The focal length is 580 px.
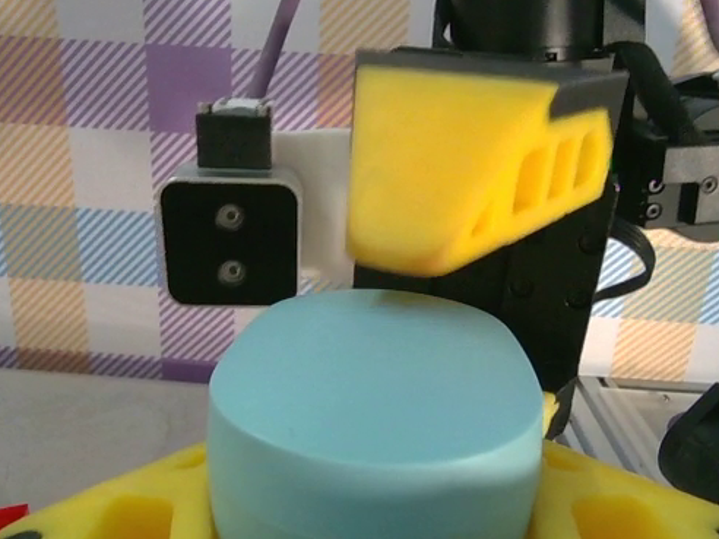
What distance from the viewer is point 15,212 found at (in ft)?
2.096

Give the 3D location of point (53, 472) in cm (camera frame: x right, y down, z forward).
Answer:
(-24.8, 16.4, 47.0)

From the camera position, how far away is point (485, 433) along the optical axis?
6.1 cm

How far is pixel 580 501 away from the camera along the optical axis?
68 millimetres

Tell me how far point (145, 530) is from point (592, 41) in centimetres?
20.8

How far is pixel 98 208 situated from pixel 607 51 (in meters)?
0.569

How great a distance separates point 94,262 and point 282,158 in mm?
552

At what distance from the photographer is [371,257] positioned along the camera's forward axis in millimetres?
84

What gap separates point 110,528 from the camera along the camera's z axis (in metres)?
0.066

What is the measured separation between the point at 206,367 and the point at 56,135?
30.6 cm

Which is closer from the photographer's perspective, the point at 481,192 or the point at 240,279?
the point at 481,192

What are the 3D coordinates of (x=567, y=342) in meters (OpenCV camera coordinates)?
(0.057, 0.020, 0.157)

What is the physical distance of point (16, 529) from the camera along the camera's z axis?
0.204 ft

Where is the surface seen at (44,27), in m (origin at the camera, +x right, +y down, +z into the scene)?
(-0.317, -0.245, 0.573)

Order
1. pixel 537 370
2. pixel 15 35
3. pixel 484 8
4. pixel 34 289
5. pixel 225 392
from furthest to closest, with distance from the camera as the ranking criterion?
pixel 34 289 → pixel 15 35 → pixel 484 8 → pixel 537 370 → pixel 225 392

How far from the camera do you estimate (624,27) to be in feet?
0.683

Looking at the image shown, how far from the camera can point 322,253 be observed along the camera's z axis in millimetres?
183

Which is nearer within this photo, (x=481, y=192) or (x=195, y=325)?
(x=481, y=192)

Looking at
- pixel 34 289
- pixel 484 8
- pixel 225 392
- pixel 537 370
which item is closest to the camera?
pixel 225 392

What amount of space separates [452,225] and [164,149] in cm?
58.4

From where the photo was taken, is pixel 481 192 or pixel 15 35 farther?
pixel 15 35

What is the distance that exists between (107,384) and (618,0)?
57.3 cm

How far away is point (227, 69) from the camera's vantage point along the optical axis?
0.579 meters
